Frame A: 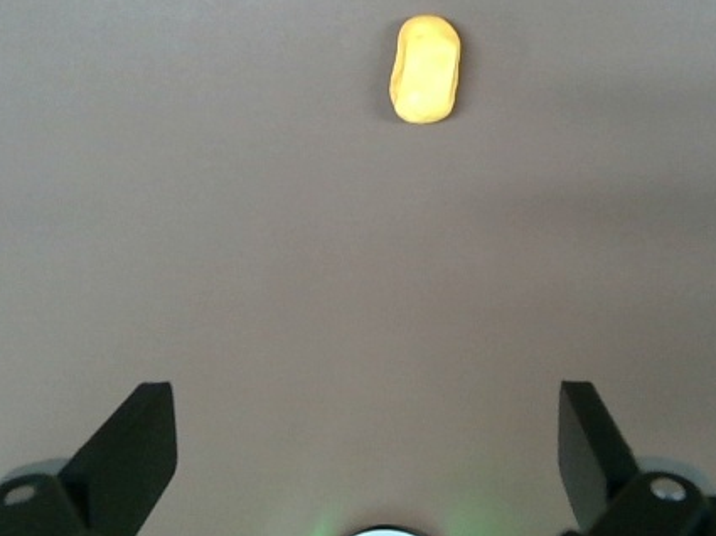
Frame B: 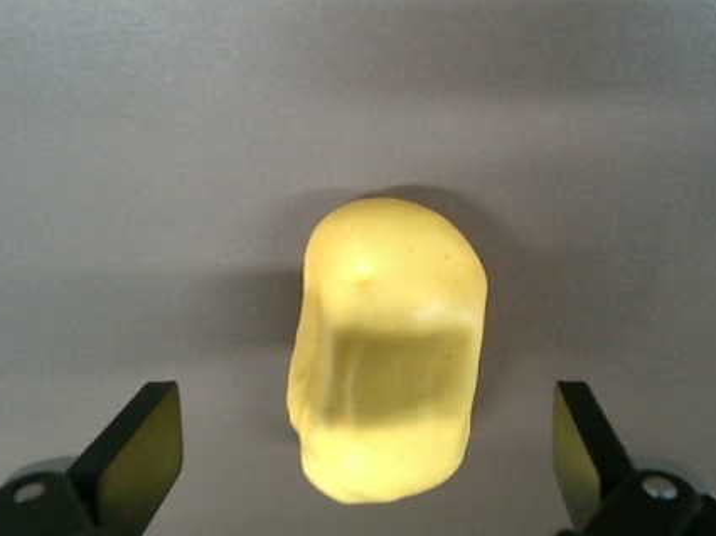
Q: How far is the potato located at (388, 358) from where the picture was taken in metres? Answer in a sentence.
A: The distance from the camera to the potato located at (388, 358) is 0.166m.
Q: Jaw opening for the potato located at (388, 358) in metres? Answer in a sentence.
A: The width of the potato located at (388, 358) is 0.051m.
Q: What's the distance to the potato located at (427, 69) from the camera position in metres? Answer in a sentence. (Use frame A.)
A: From the lens, the potato located at (427, 69) is about 0.547m away.
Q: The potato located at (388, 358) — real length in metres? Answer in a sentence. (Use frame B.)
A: The actual length of the potato located at (388, 358) is close to 0.082m.
